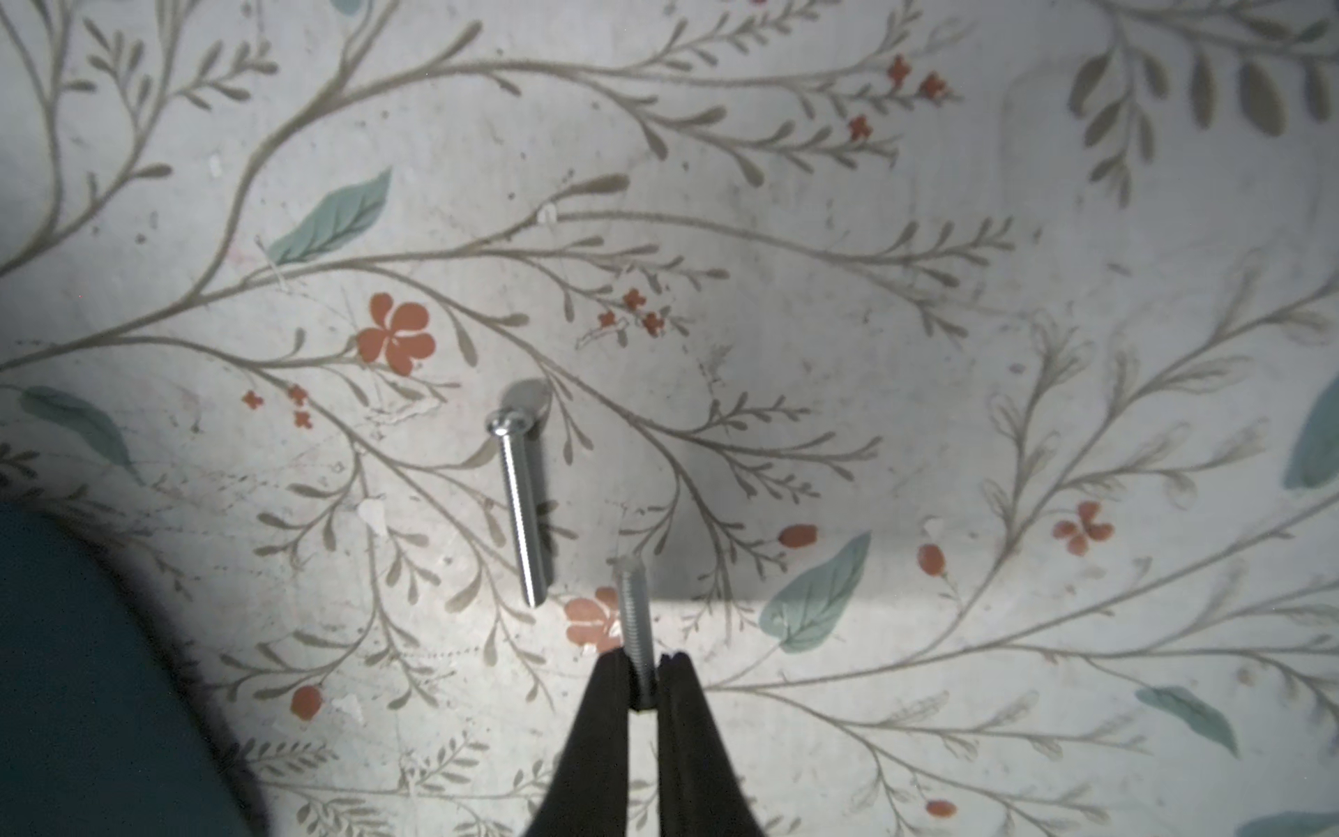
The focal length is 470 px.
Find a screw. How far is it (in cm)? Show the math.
Position in the image: (509, 423)
Edge pixels: (507, 408), (546, 585)
Apparent size = √((546 - 507)² + (585 - 408)²) = 181 px
Actual size ≈ 4.0 cm
Depth = focal length × actual size / apparent size = 470 × 4.0 / 181 = 10.4 cm
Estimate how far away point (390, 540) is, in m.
0.108
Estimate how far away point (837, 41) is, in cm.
8.3
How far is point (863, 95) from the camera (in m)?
0.085
